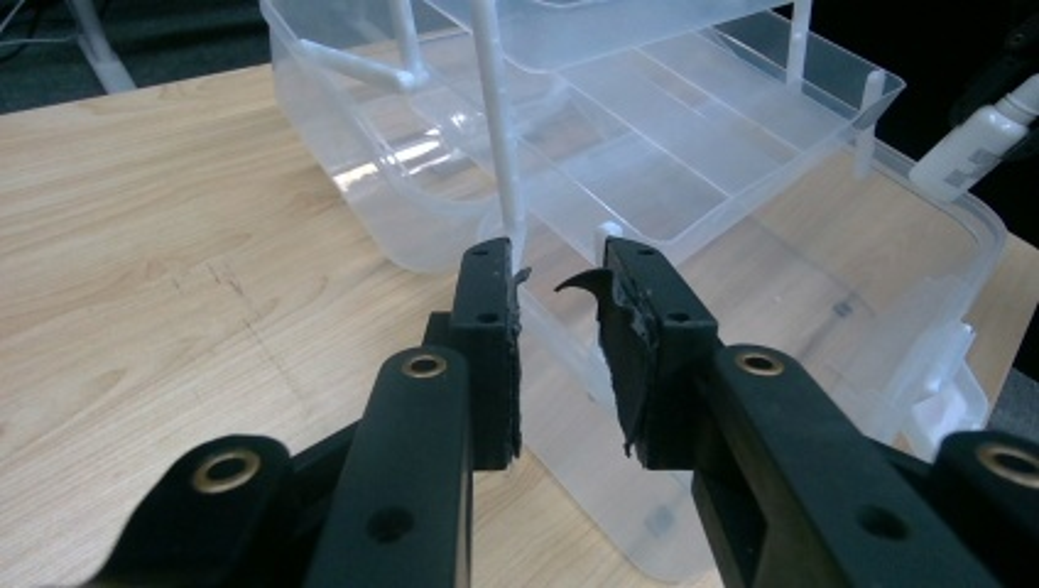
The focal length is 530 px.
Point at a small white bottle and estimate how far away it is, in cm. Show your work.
Location: (964, 155)
Edge pixels: (968, 120), (1001, 160)
Apparent size = √((1001 - 968)² + (160 - 120)²) = 52 px
True size ≈ 2.9 cm
Distance from the camera = focal length · true size / apparent size = 530 · 2.9 / 52 = 29.6 cm
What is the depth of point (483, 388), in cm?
8.5
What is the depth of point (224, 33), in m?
1.660
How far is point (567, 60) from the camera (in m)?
0.201
